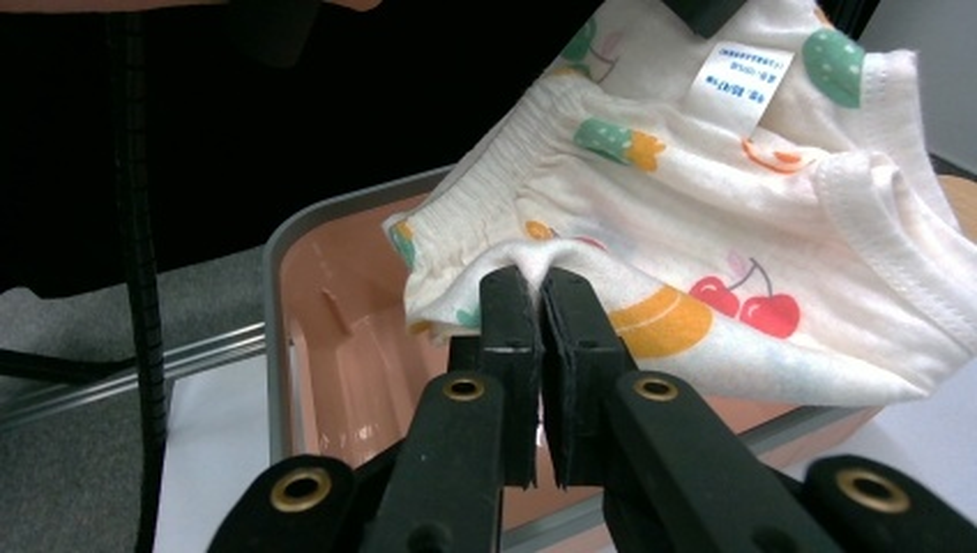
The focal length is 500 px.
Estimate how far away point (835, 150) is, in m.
0.13
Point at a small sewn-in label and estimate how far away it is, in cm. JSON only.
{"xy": [740, 74], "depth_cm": 14.6}
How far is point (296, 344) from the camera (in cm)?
23.9
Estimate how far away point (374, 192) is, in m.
0.27
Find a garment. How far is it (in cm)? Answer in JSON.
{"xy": [733, 144], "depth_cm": 13.6}
